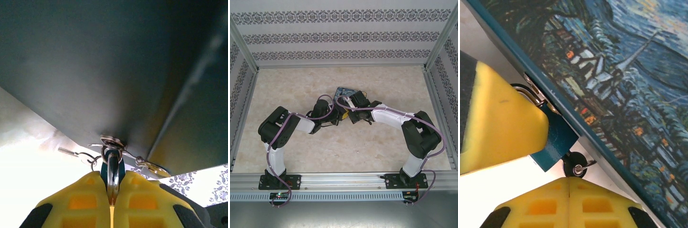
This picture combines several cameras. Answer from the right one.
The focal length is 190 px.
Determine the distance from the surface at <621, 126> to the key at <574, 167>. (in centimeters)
around 6.5 cm
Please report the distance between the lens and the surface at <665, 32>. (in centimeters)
around 7.0 cm
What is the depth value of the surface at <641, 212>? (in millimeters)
around 61 mm
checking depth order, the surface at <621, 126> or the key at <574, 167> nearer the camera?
the surface at <621, 126>
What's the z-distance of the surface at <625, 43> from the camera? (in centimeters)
around 6.7 cm
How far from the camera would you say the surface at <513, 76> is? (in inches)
around 5.8 in
